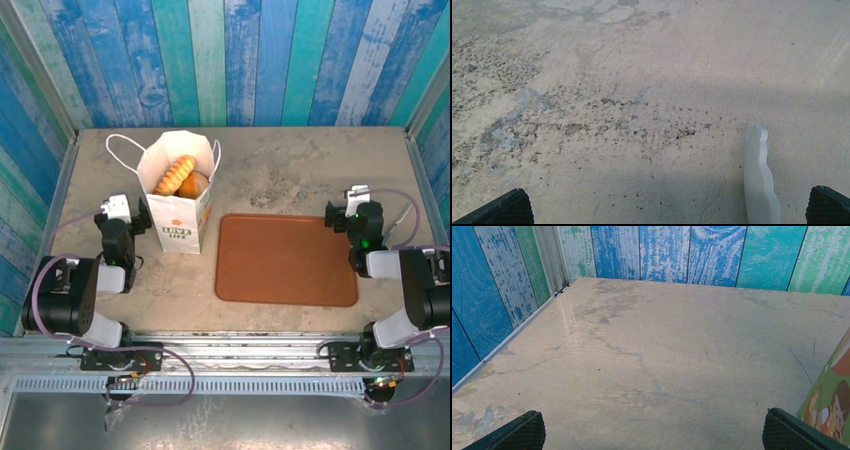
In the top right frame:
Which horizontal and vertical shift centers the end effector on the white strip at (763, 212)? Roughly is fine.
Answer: Right by 5cm and down by 5cm.
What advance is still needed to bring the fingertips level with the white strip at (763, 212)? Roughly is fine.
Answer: 4cm.
